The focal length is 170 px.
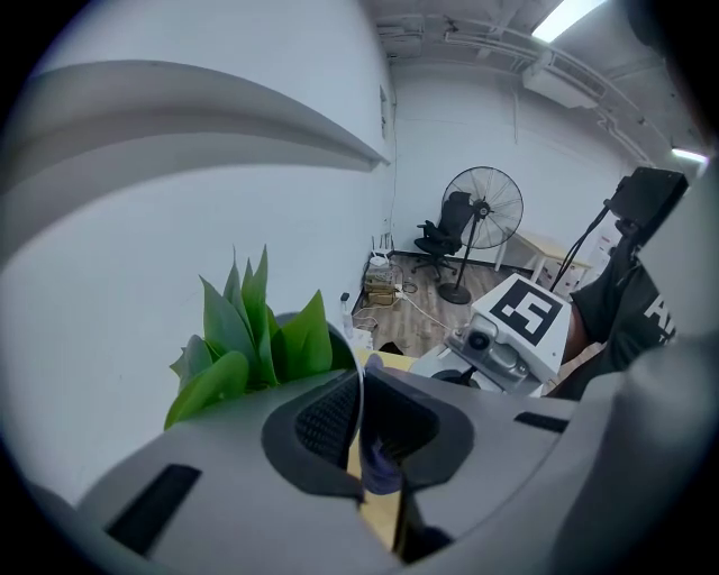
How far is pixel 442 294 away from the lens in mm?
1920

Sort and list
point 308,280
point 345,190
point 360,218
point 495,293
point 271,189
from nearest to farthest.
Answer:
point 495,293
point 271,189
point 308,280
point 345,190
point 360,218

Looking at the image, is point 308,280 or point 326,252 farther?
point 326,252

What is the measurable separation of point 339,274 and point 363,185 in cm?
98.6

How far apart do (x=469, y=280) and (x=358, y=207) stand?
184.8 cm

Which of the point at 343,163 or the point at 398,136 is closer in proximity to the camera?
the point at 343,163

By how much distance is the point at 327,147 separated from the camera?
80.0 cm

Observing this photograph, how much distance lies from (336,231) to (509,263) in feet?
9.82

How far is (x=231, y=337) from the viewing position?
0.350 ft

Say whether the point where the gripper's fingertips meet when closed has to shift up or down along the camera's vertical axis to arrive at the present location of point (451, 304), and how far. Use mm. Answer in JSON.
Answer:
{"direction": "down", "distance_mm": 147}

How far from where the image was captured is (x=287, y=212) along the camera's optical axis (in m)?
0.62

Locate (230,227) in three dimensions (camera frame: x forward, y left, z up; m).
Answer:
(0.393, 0.359, 0.168)

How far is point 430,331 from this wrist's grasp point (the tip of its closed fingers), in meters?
1.59

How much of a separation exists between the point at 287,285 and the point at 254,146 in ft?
1.74

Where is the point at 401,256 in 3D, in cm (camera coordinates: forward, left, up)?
(280.1, -71.0, 52.4)

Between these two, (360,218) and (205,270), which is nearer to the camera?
(205,270)

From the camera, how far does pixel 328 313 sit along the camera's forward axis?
3.736 ft

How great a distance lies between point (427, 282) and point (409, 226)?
96.6 centimetres

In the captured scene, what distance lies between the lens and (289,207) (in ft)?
2.05

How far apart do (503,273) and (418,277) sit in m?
1.60

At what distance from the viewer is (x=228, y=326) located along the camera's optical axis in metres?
0.11

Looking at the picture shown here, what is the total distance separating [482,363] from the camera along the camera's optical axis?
0.13 metres

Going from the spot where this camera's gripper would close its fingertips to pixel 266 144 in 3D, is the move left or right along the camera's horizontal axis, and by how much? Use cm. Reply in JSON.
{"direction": "left", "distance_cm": 32.2}

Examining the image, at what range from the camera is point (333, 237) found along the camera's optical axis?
1.07 meters

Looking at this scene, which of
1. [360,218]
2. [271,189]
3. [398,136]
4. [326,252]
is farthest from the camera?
[398,136]

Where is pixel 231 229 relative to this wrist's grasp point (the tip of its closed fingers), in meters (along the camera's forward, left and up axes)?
(0.289, 0.368, 0.217)

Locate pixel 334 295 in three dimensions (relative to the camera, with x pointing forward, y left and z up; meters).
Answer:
(1.203, 0.183, -0.061)
